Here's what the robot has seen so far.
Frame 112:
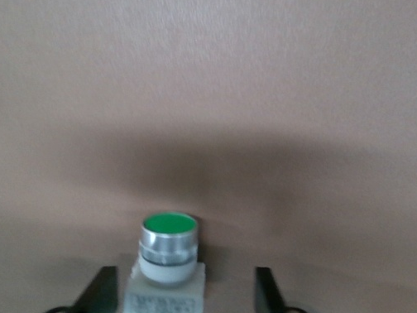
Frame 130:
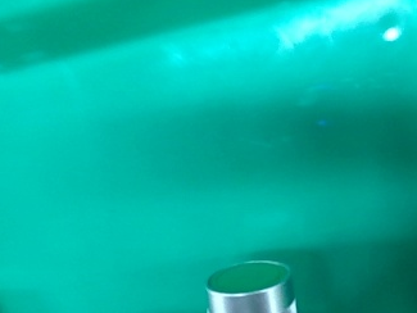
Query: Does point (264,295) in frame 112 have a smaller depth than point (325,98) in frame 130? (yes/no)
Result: Yes
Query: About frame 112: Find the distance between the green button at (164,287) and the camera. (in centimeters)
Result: 15.1 cm
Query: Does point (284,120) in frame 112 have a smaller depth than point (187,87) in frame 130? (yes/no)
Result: Yes
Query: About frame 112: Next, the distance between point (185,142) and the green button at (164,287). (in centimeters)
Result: 6.9 cm
